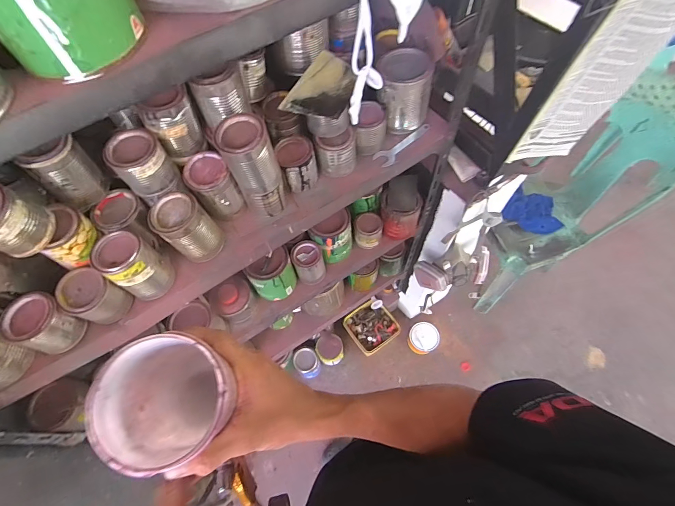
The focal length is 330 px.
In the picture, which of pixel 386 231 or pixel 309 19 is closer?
pixel 309 19

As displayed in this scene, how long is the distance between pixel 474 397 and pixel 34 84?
0.522 m

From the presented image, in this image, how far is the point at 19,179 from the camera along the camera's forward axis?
50.4 centimetres

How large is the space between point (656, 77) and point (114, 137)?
246.6 cm

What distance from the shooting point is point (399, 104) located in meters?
0.641

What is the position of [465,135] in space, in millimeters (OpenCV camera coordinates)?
(312, -285, 827)

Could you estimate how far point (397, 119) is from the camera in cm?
68.1

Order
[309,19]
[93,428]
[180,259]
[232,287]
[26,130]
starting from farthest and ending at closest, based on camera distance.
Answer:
[232,287] → [180,259] → [309,19] → [26,130] → [93,428]

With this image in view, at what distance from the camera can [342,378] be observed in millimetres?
1462

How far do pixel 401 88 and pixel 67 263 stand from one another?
2.006 ft

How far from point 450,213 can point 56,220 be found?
0.785 meters

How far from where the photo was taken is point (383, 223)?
0.873 meters

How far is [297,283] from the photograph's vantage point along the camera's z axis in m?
0.868

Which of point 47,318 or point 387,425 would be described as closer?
point 387,425

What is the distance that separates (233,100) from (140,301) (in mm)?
359

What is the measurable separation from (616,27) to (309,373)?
1341 mm

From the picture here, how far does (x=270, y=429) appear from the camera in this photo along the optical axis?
0.308m

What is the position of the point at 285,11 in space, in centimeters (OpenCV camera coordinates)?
(-5.0, -23.1, 33.0)

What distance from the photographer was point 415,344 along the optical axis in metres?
1.439

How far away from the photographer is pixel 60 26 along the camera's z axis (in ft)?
0.817

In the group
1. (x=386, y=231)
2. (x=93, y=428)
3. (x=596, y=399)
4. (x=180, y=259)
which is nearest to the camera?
(x=93, y=428)

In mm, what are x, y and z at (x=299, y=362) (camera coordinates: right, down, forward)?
(-158, 454, 1369)

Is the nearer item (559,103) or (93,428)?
(93,428)
